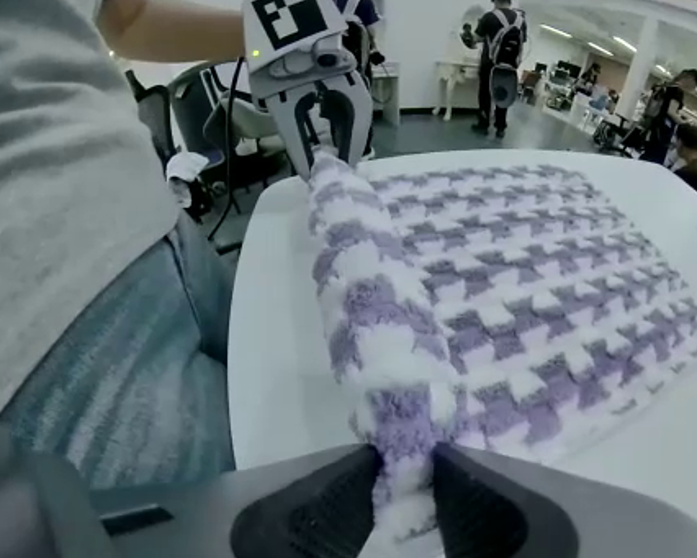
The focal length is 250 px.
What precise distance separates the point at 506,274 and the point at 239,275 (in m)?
0.248

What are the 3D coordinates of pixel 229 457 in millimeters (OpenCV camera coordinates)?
(-102, 135, 164)

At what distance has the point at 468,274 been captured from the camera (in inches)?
7.50

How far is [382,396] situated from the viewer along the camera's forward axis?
100 millimetres

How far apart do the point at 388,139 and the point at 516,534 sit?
346.4cm

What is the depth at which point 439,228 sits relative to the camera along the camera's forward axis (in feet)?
0.770

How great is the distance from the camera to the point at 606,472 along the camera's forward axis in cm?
7.1

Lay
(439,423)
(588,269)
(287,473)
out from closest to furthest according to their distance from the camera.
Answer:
(287,473) → (439,423) → (588,269)

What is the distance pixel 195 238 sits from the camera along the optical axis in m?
0.272

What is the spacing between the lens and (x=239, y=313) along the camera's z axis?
21.5 cm

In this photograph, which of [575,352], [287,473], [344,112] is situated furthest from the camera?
[344,112]

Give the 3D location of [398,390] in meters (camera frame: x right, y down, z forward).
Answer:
(0.021, 0.049, 0.100)

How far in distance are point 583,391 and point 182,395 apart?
0.291 metres

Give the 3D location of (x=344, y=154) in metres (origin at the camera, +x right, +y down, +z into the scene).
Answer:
(-0.008, -0.134, 0.263)

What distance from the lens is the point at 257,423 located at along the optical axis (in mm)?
149

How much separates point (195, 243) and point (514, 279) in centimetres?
32.3

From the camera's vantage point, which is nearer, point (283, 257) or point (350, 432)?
point (350, 432)

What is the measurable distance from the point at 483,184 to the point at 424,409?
0.983 ft

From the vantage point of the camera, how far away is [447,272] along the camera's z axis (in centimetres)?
19.6

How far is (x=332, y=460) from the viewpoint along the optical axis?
3.10 inches

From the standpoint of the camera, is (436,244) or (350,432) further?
(436,244)

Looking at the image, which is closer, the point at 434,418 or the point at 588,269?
the point at 434,418

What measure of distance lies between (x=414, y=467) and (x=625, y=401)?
171 millimetres
